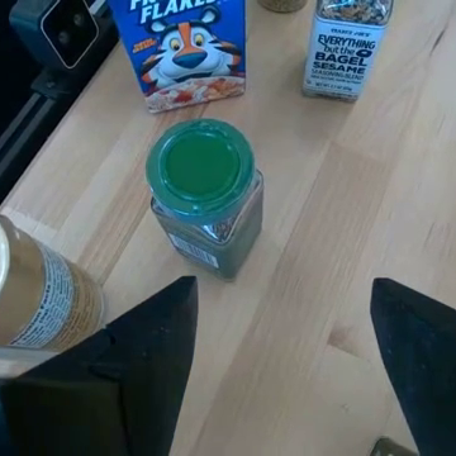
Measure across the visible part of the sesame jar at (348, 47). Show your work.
Physical size ~ 4.1 cm
Endpoints: (309, 41), (375, 51)
Size in the image = sqrt((375 - 309)**2 + (51 - 41)**2) = 67 px
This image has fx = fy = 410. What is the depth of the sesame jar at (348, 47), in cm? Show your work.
Distance = focal length * physical size / size in the image = 410 * 4.1 / 67 = 25.1 cm
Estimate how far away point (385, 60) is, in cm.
31.6
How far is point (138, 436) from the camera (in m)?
0.065
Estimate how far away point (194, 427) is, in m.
0.230
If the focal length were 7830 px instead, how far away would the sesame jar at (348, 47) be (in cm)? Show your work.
Distance = focal length * physical size / size in the image = 7830 * 4.1 / 67 = 479.1 cm
